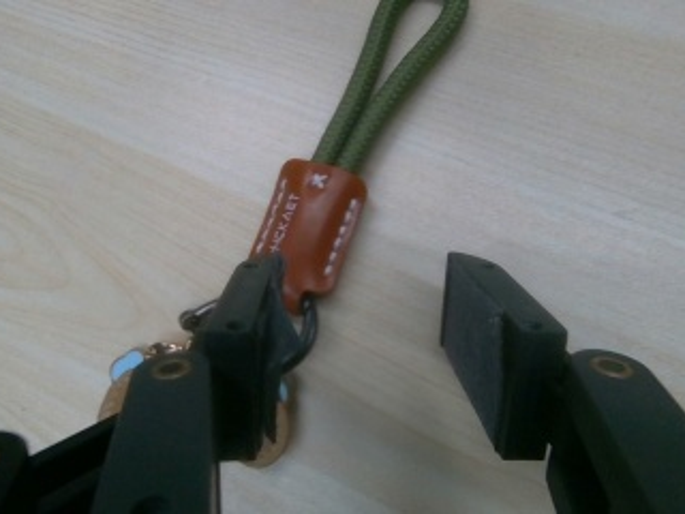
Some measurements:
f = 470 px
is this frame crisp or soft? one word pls Soft
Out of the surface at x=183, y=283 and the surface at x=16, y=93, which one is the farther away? surface at x=16, y=93
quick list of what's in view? keychain, gripper jaws, pale wood-grain surface
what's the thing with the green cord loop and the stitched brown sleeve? It's a keychain with a braided loop strap.
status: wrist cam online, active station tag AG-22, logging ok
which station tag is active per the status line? The active station tag is AG-22.
